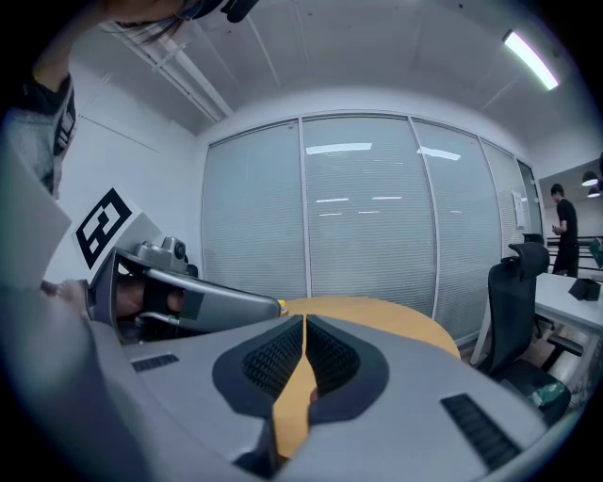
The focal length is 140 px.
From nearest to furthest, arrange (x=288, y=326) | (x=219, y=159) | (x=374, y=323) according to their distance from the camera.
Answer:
(x=288, y=326)
(x=374, y=323)
(x=219, y=159)

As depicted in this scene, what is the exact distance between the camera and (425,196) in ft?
3.11

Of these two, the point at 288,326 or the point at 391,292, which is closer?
the point at 288,326

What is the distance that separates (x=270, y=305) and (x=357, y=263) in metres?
1.04

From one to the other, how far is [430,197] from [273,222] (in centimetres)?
135.2

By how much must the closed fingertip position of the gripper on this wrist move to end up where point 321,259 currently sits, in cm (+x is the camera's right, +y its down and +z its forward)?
(15.1, 6.9, 99.3)

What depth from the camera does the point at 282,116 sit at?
1156 mm

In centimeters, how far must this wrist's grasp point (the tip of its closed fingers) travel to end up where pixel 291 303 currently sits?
93.0

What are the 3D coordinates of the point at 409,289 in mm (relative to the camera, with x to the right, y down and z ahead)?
(862, 372, 974)

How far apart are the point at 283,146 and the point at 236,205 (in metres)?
0.69

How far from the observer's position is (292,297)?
113.5cm

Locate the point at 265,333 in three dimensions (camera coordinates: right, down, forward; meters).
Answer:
(-0.022, 0.052, 0.074)

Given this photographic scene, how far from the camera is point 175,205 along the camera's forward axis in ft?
3.77

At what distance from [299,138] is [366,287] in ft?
4.62

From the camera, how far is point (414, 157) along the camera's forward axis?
95.6 centimetres

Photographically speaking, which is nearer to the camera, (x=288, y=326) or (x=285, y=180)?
(x=288, y=326)

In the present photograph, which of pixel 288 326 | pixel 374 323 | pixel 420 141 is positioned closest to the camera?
pixel 288 326

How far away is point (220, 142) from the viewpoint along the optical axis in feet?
4.17

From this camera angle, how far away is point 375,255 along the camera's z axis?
1.03m

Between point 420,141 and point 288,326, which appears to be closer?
point 288,326

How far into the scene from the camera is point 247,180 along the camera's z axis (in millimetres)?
1204

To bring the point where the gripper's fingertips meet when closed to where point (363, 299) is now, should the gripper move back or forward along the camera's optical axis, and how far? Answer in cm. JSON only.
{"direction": "forward", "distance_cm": 82.3}

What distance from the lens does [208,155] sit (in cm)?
129.2

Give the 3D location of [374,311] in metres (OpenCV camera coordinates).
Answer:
(0.416, 0.394, 0.738)

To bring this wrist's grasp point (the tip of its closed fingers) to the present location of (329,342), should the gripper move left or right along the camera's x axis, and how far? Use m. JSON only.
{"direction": "right", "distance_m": 0.023}

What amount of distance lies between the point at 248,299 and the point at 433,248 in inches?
54.92

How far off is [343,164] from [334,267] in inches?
33.50
